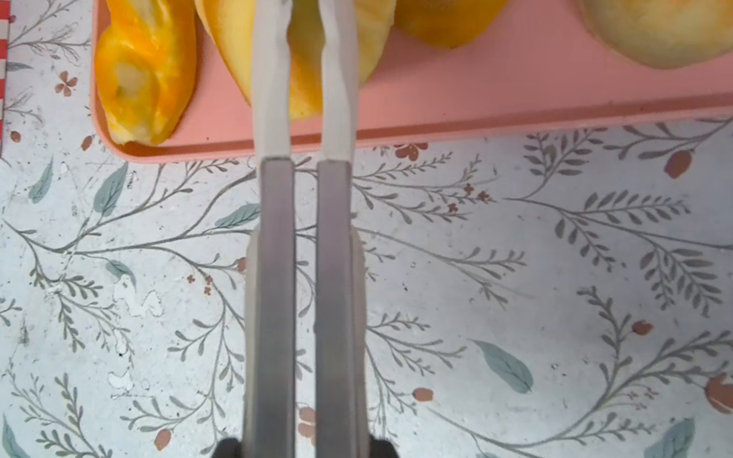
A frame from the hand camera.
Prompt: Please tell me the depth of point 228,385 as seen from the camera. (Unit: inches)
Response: 8.6

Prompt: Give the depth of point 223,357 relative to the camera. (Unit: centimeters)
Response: 21.9

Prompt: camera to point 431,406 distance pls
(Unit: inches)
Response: 8.1

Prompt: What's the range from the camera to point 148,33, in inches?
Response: 7.8

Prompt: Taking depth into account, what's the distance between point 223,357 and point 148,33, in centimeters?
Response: 14.6

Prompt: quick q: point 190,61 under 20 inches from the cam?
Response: yes

